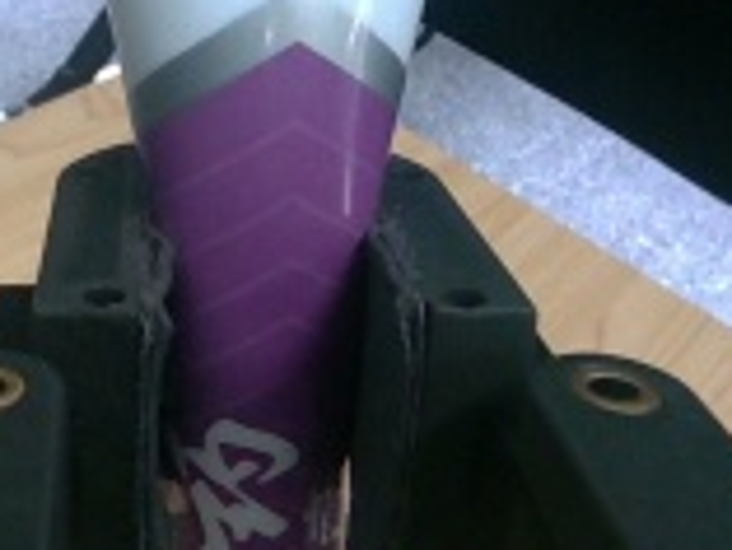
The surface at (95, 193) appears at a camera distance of 9.1 centimetres.
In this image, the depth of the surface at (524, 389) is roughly 7.9 centimetres.
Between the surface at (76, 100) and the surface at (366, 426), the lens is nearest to the surface at (366, 426).
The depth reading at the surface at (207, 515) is 9.1 centimetres.
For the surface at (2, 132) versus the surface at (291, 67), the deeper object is the surface at (2, 132).
